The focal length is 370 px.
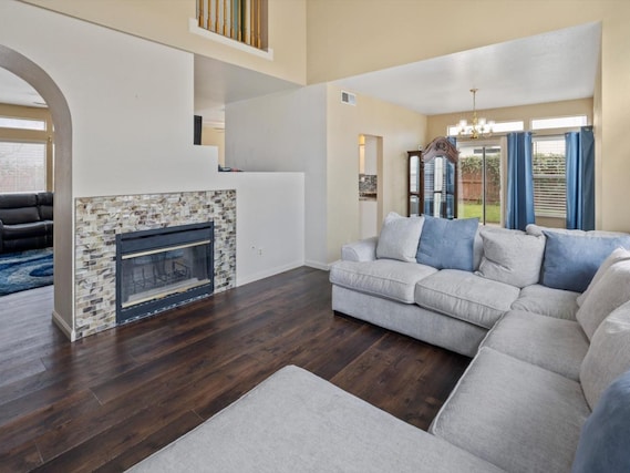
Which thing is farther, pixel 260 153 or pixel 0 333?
pixel 260 153

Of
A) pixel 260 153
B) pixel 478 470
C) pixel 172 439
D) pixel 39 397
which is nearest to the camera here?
pixel 478 470

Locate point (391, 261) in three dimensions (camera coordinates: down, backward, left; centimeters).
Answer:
(24, -346, -72)

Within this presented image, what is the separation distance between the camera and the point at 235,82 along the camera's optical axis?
16.8 ft

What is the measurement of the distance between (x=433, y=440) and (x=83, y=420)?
197 centimetres

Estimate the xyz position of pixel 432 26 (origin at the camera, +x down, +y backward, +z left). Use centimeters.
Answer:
(-231, -401, -129)

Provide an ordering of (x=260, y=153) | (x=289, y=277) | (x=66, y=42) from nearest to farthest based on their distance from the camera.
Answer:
(x=66, y=42) → (x=289, y=277) → (x=260, y=153)

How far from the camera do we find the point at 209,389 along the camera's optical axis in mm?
2424

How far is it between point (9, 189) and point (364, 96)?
23.6 feet

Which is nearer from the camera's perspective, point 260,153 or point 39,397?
point 39,397

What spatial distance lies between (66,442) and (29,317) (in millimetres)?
2239

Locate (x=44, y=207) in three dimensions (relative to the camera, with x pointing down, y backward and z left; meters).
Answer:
(-0.55, -7.25, 5.15)

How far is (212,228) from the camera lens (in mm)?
4251

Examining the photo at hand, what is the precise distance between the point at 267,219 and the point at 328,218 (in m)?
0.87

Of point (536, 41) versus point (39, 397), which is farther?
point (536, 41)

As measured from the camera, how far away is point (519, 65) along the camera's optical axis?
4.26 m

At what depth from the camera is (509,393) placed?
1.47 m

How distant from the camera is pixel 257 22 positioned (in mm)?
4790

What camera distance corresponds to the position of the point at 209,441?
47.4 inches

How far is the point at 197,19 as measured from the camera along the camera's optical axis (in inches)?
159

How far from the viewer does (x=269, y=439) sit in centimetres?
121

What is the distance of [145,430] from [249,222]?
2.94 m

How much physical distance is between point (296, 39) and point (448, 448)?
526 centimetres
